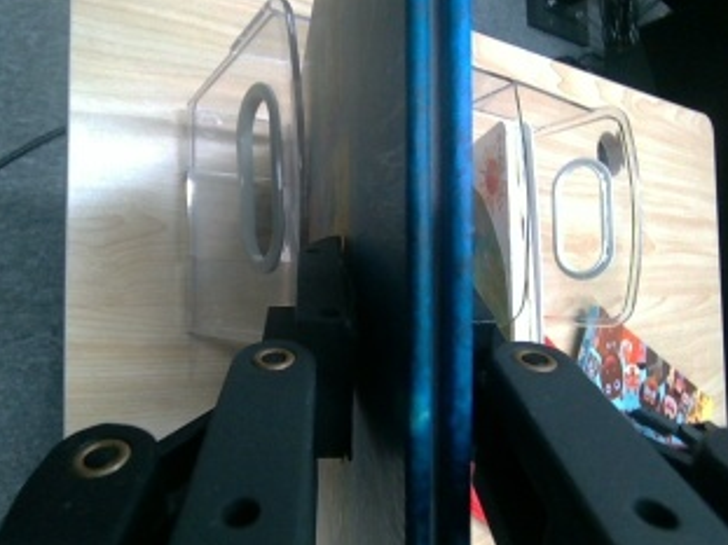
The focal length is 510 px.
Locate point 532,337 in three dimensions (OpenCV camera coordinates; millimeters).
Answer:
(97, 38, 303)

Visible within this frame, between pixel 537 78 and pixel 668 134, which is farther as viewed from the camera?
pixel 668 134

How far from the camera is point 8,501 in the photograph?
0.754 m

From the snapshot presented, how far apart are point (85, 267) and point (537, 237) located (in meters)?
0.257

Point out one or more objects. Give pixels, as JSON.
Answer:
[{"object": "clear acrylic book stand", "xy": [249, 190]}]

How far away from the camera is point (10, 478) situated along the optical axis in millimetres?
757

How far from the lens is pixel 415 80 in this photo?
0.065 metres

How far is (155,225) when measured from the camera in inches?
11.80

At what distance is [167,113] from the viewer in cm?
30.6

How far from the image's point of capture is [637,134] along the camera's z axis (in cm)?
63.2

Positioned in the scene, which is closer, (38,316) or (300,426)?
(300,426)

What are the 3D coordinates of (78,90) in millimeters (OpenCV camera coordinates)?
(-164, -105, 278)

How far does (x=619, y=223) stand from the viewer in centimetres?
33.6

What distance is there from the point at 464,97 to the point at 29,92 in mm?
975

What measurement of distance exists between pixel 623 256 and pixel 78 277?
341mm

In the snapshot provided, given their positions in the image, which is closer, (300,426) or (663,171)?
(300,426)

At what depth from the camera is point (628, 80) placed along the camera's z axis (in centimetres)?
164.9

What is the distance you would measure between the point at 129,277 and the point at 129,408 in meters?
0.077
